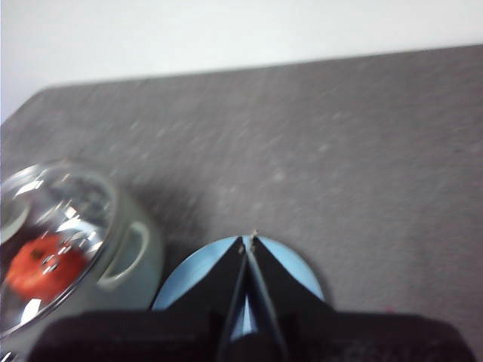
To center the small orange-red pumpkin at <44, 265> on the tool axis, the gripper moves 225 mm left and 154 mm down.
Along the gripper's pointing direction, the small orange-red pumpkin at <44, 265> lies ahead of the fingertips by 205 mm.
